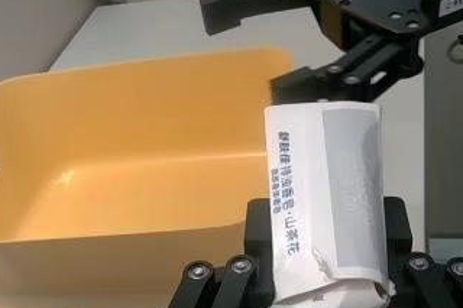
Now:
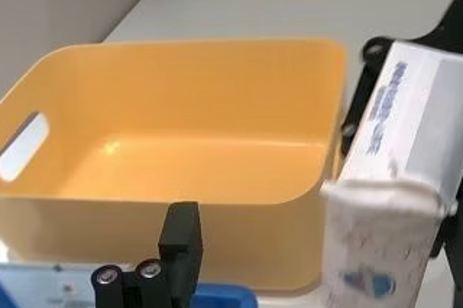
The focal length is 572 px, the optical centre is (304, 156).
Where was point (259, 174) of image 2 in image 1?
[221, 189]
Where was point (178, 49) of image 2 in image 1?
[123, 72]
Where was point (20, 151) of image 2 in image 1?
out of view
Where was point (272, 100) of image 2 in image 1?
[226, 113]
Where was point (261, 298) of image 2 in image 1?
out of view
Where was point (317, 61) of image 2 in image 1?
[266, 70]
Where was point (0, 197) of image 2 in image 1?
out of view
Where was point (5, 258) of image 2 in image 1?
out of view
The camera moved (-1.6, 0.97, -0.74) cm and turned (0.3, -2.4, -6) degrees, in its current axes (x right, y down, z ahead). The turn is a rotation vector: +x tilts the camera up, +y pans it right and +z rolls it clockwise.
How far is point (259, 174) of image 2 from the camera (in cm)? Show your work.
In image 1: (221, 189)
Lens distortion: small
Corrected for the turn = (221, 189) rotated by (-0.3, 2.4, 6) degrees = (242, 184)
Shift in x = 242 - 259 = -17 px
Pixels from centre = 242 - 304 = -62 px
Depth = (focal length * move right - pixels from centre * move ahead) / shift = (572 * (-1.6) - (-62) * (-0.74)) / (-17) = (-915.2 - 45.88) / (-17) = -961.08 / (-17) = 56.5 cm
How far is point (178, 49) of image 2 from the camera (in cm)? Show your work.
In image 1: (123, 72)
Lens distortion: small
Corrected for the turn = (123, 72) rotated by (-0.3, 2.4, 6) degrees = (159, 59)
Shift in x = 159 - 178 = -19 px
Pixels from centre = 159 - 304 = -145 px
Depth = (focal length * move right - pixels from centre * move ahead) / shift = (572 * (-1.6) - (-145) * (-0.74)) / (-19) = (-915.2 - 107.3) / (-19) = -1022.5 / (-19) = 53.8 cm
